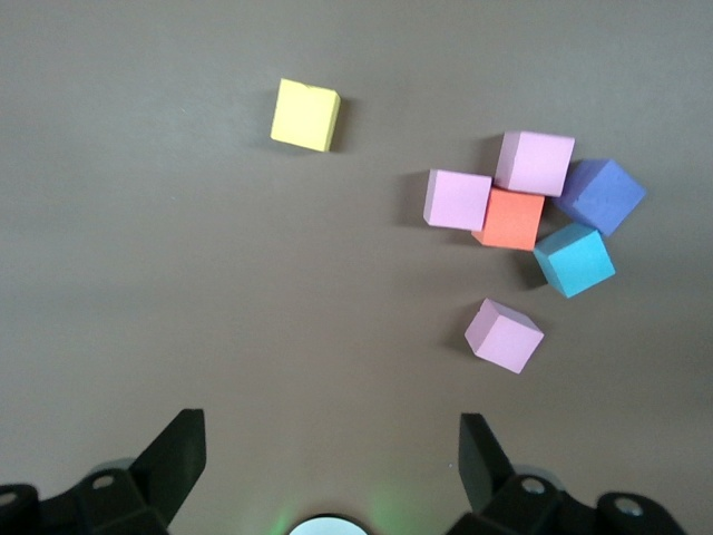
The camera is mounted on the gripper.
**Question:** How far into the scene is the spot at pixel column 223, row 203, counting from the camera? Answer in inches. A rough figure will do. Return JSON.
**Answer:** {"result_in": 21}

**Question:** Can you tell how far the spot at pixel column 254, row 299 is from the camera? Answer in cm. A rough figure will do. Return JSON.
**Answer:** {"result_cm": 58}

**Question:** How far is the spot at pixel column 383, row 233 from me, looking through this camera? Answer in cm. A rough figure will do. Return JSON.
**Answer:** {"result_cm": 55}

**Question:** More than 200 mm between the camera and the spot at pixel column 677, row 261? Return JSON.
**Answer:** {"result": true}

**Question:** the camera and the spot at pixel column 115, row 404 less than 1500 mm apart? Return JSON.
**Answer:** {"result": true}

